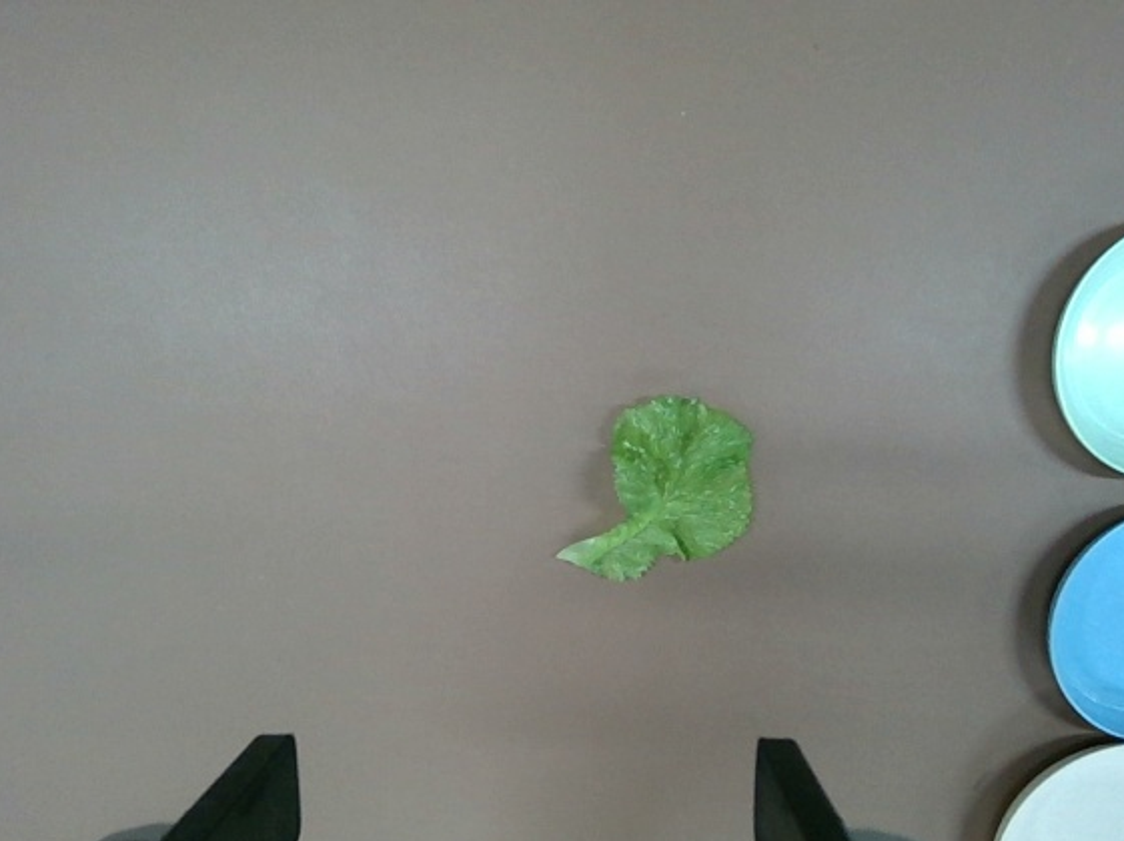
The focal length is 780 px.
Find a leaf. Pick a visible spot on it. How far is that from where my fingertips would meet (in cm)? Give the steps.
Where the fingertips would meet: pixel (526, 782), depth ≈ 16.4 cm
Leaf: pixel (682, 455), depth ≈ 59.3 cm
Ahead = object depth - fingertip depth = 59.3 - 16.4 = 42.9 cm
Right of the fingertips ≈ 9.2 cm
Down from the fingertips ≈ -8.8 cm
Straight-line distance = √(ahead² + right² + down²) = √(42.9² + 9.2² + (-8.8)²) = 44.7 cm
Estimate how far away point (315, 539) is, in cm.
60.4
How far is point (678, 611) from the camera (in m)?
0.623
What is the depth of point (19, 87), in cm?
54.3
